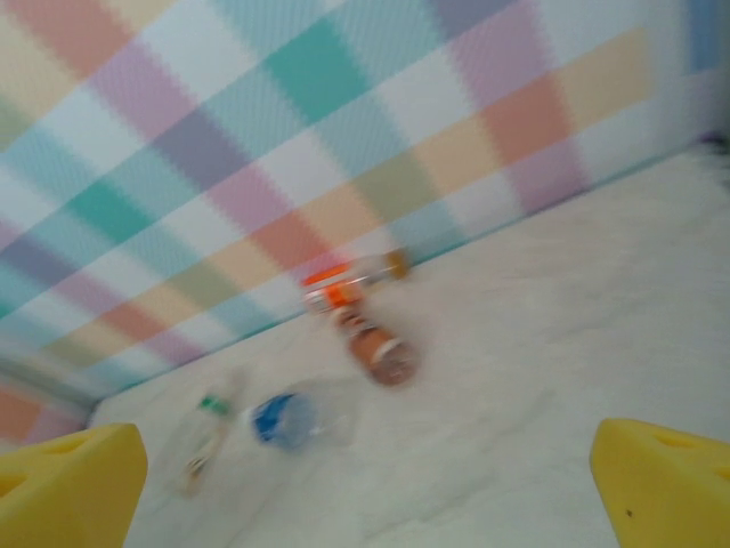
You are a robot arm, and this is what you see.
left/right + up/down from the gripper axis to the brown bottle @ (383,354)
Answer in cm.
right: 2.4 cm, down: 23.5 cm
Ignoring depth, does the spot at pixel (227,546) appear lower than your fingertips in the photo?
yes
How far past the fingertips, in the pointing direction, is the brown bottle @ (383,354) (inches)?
13.9 in
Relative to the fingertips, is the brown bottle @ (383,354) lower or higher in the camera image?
higher
